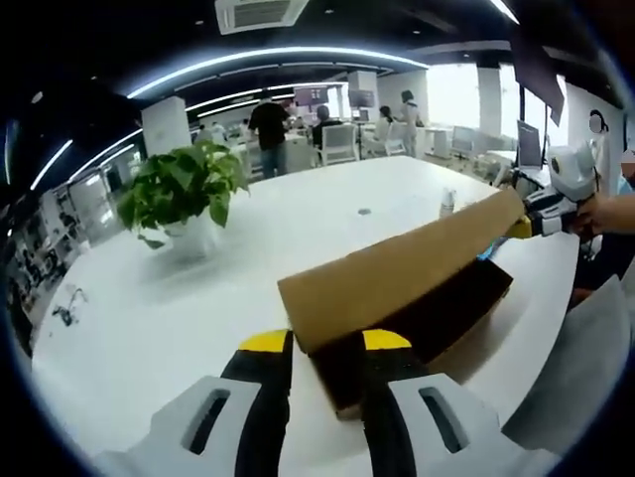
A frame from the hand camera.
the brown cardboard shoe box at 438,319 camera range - 23 centimeters
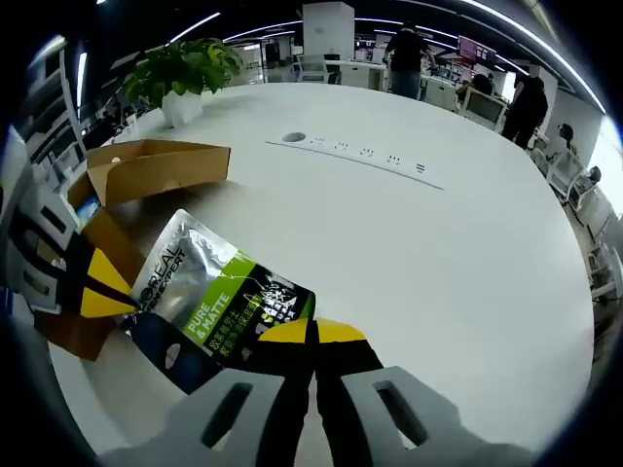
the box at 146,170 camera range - 13 centimeters
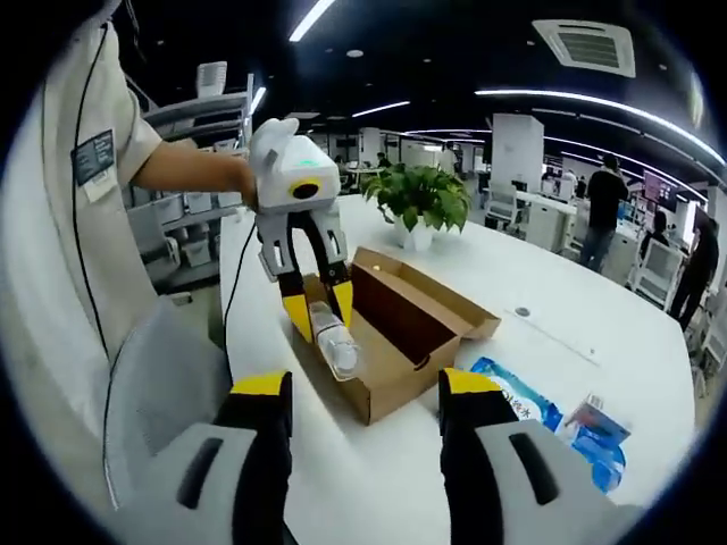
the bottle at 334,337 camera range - 18 centimeters
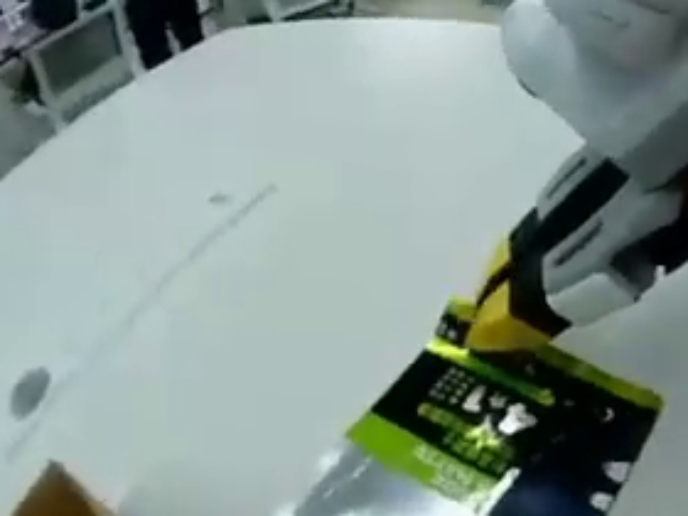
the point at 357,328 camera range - 28 centimeters
